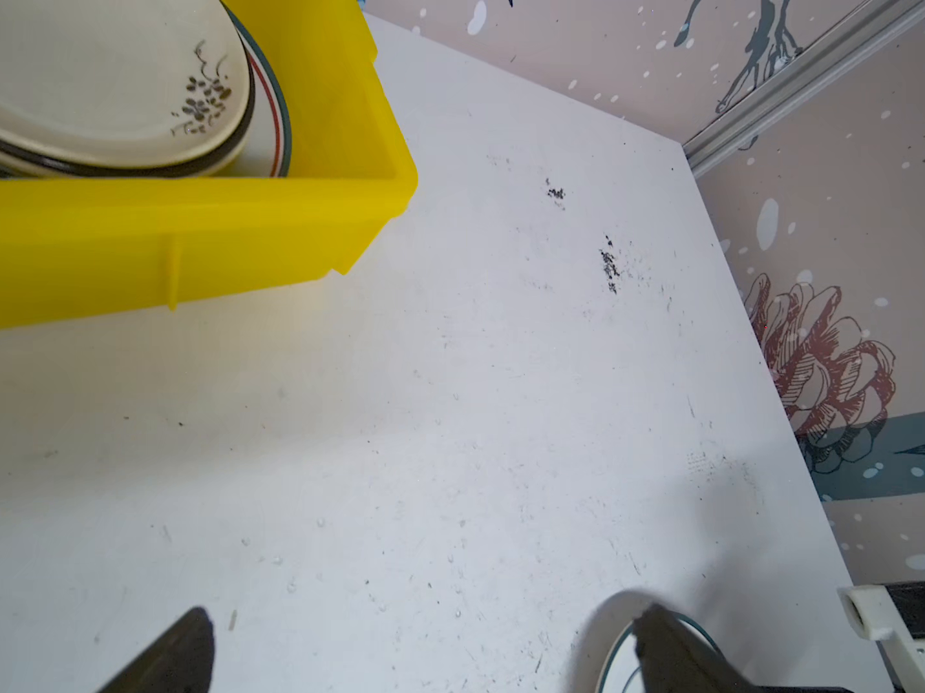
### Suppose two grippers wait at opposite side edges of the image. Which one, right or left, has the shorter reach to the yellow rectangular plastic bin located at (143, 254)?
left

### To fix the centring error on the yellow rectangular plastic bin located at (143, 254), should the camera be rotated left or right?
left

